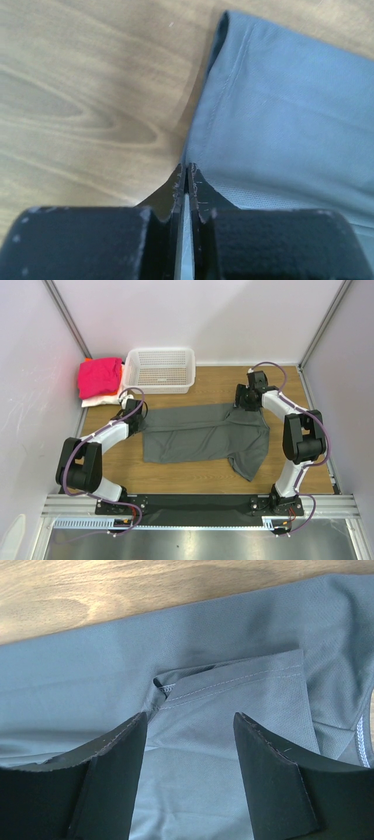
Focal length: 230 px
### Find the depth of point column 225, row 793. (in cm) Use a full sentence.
Point column 225, row 793 is at a depth of 23.6 centimetres.

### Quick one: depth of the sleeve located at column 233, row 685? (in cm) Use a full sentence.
The picture puts the sleeve located at column 233, row 685 at a depth of 18.6 centimetres.

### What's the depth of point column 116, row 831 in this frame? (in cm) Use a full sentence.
The camera is separated from point column 116, row 831 by 9.1 centimetres.

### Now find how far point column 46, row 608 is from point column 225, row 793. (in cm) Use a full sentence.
The straight-line distance between point column 225, row 793 and point column 46, row 608 is 25.7 centimetres.

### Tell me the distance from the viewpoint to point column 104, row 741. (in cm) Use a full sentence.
From the lens, point column 104, row 741 is about 9.4 centimetres away.

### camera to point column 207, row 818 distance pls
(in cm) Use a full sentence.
The z-distance from the camera to point column 207, row 818 is 25.6 centimetres.

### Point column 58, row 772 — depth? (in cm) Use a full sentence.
The camera sees point column 58, row 772 at a depth of 5.3 centimetres.

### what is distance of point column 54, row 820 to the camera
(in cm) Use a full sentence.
The depth of point column 54, row 820 is 5.2 centimetres.

